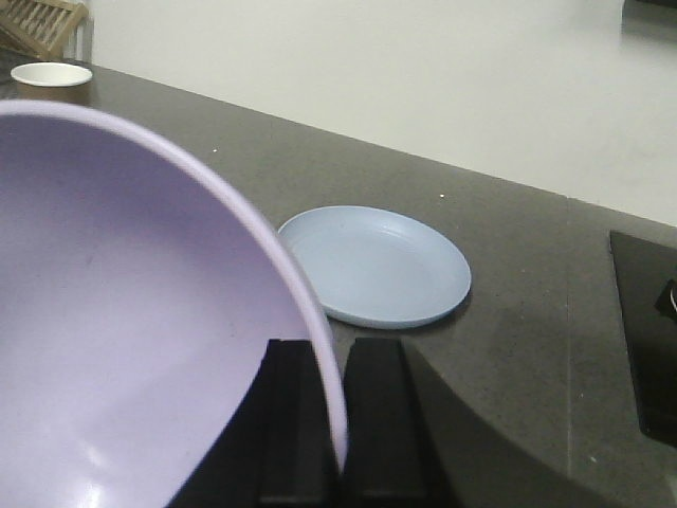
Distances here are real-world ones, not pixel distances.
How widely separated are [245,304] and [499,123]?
2.698 feet

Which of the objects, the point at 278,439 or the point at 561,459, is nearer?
the point at 278,439

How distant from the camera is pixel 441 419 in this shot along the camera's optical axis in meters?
0.08

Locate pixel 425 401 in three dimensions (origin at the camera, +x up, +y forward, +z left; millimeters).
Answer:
(-27, 88, -14)

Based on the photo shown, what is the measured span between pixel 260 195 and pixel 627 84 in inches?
22.39

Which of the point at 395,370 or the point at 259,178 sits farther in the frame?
the point at 259,178

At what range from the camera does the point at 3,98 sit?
34.61 inches

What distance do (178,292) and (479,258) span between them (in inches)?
22.33

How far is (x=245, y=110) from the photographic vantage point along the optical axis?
3.376ft

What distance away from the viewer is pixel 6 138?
116mm

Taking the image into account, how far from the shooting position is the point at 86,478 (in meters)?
0.15

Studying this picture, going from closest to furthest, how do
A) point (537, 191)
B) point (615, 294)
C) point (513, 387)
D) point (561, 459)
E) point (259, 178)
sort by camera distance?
point (561, 459)
point (513, 387)
point (615, 294)
point (259, 178)
point (537, 191)

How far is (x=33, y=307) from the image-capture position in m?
0.15

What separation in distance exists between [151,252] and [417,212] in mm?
639

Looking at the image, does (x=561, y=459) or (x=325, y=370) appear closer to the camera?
(x=325, y=370)

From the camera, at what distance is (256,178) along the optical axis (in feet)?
2.56

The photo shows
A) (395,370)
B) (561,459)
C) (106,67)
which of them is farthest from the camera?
(106,67)

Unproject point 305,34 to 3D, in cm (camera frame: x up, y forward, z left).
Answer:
(36.5, 94.3, 6.3)

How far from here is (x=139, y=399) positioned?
6.13 inches

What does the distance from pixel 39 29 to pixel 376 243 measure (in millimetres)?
894

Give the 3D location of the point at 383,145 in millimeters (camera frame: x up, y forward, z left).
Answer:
(172, 976, -81)

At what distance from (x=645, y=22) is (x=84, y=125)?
0.85m

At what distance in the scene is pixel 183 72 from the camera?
1.07 meters
